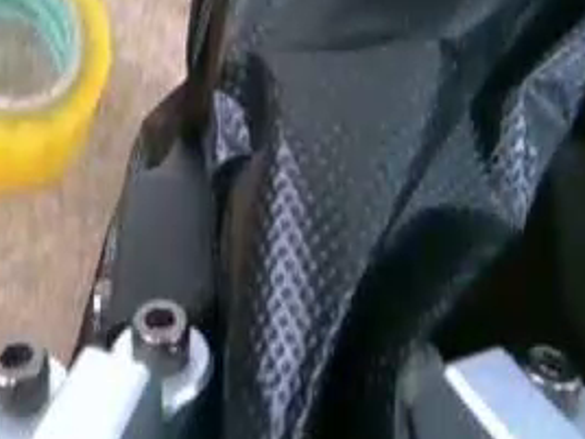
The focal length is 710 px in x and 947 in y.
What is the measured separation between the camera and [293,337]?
0.296 ft

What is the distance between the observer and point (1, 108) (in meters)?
0.353

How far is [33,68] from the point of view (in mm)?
405

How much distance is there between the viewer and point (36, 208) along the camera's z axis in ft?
1.268

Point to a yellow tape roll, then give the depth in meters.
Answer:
[7,49], 0.401 meters

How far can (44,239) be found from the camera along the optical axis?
38.4 centimetres

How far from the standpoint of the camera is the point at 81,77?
1.277 feet

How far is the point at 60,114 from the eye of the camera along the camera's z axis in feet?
1.224

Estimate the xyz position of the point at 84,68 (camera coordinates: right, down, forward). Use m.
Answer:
(-0.120, -0.065, 0.391)

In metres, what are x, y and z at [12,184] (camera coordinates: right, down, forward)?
(-0.157, -0.014, 0.378)

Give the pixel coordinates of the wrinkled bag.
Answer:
[439, 70]

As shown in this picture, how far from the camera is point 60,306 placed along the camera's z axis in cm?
37.6
